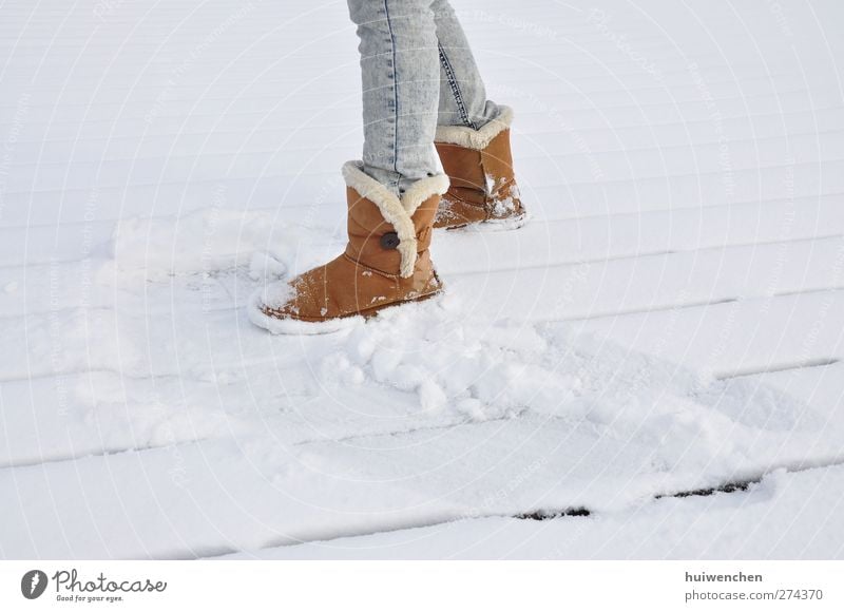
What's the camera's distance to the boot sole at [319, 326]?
Roughly 171.0 cm.
